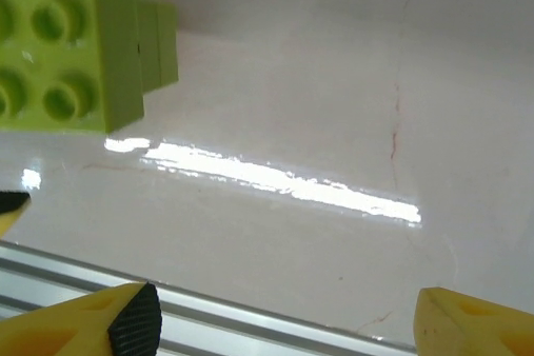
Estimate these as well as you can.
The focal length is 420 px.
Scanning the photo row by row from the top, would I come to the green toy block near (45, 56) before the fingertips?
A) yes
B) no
A
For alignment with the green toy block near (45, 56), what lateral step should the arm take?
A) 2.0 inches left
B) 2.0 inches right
A
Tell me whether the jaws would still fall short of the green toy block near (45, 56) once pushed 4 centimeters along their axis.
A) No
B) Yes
A
